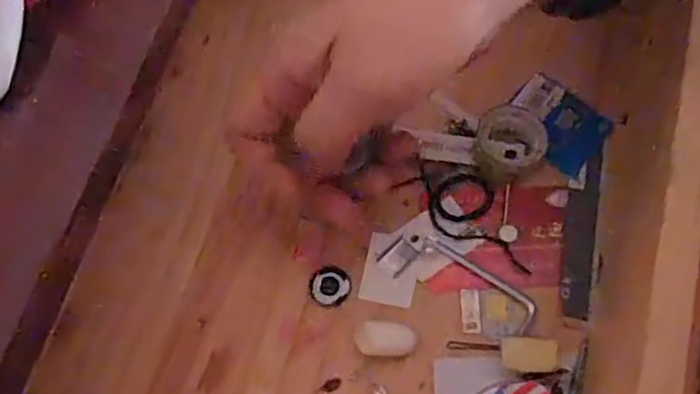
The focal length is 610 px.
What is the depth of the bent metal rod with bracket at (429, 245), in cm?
29.8
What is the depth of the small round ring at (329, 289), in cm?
29.7
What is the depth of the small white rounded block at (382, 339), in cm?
28.6
